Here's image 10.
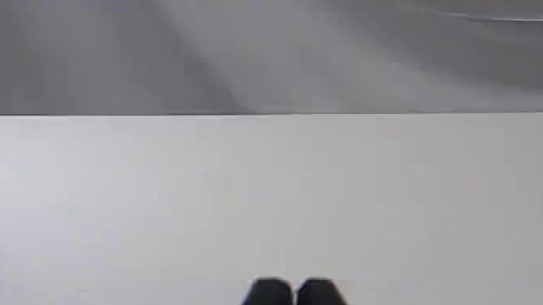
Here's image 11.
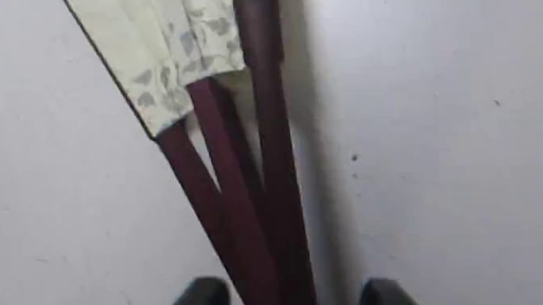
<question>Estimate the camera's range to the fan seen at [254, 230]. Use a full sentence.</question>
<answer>The picture puts the fan seen at [254, 230] at a depth of 222 millimeters.</answer>
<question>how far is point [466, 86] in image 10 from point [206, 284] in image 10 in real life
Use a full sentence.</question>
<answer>As the crow flies, point [206, 284] in image 10 to point [466, 86] in image 10 is 1000 millimeters.</answer>
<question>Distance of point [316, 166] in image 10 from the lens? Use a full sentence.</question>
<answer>Point [316, 166] in image 10 has a depth from the camera of 585 millimeters.</answer>
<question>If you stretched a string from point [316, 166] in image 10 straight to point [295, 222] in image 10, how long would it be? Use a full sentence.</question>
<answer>The segment joining point [316, 166] in image 10 and point [295, 222] in image 10 has a length of 82 millimeters.</answer>
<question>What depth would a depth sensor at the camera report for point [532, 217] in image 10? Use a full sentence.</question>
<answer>The camera sees point [532, 217] in image 10 at a depth of 511 millimeters.</answer>
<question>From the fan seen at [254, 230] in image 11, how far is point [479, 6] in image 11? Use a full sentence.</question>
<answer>The estimated distance from point [479, 6] in image 11 to the fan seen at [254, 230] in image 11 is 100 millimeters.</answer>
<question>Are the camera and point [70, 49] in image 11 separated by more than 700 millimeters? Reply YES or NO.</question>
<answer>NO</answer>
